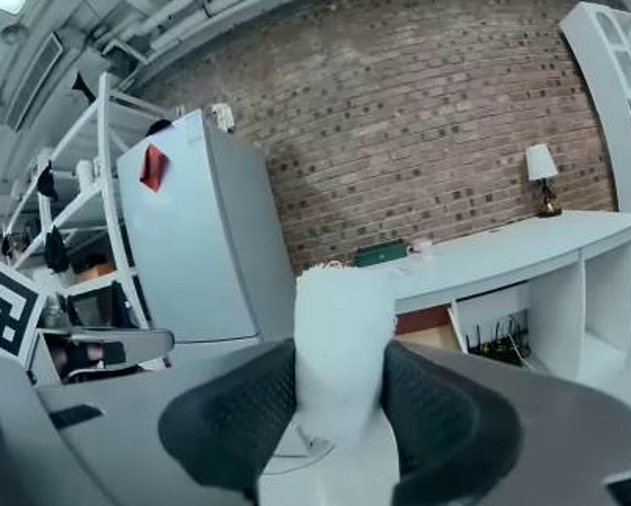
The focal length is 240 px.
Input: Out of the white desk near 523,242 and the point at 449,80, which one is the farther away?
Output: Farther: the point at 449,80
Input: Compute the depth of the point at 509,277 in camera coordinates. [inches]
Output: It's 24.9 in away.
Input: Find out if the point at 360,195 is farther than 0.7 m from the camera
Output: yes
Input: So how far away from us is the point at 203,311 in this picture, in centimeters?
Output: The point at 203,311 sits about 91.8 cm away.
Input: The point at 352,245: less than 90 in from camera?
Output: yes
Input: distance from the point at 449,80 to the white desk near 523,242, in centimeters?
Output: Straight line: 103.8 cm.
